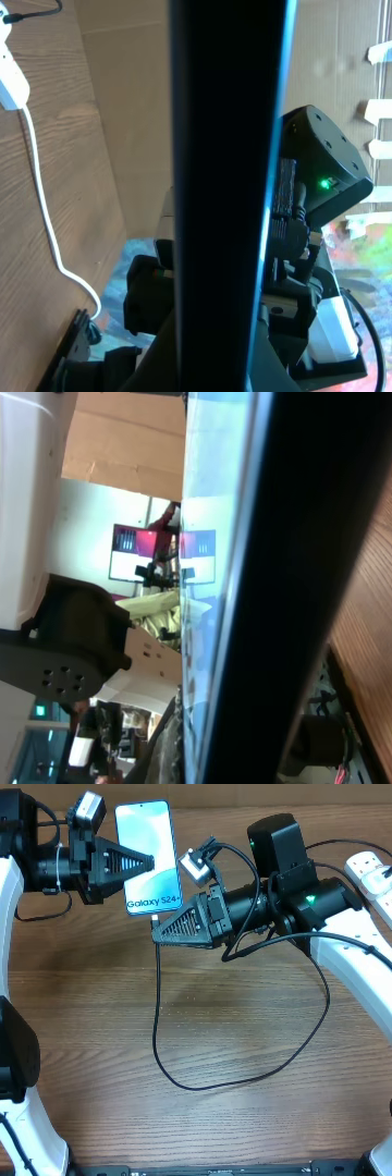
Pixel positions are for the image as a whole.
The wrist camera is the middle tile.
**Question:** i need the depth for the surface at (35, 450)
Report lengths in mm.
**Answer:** roughly 200 millimeters

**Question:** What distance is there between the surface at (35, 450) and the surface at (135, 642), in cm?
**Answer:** roughly 18.6 centimeters

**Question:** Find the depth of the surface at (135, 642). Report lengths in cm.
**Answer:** roughly 33.1 centimeters

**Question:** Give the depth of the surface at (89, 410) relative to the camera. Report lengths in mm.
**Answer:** roughly 750 millimeters

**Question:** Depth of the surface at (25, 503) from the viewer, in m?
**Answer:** roughly 0.217 meters

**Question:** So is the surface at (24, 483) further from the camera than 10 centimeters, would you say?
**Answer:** yes

